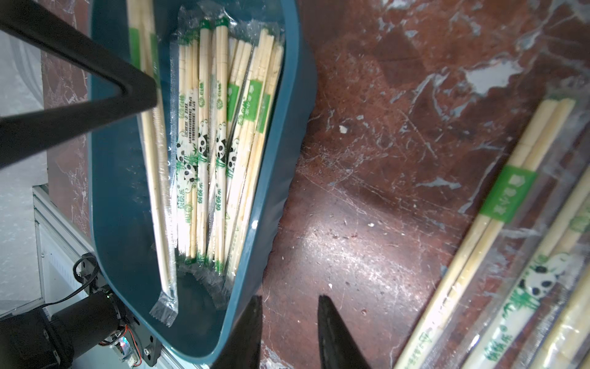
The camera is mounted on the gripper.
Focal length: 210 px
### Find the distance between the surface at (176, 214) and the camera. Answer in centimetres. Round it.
Around 21cm

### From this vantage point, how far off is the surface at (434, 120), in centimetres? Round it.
Around 12cm

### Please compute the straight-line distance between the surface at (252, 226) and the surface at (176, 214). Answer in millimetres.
Around 142mm

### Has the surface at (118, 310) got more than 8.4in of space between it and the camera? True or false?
True

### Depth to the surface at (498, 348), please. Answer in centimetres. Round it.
Around 12cm

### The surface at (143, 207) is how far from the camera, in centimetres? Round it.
Around 22cm

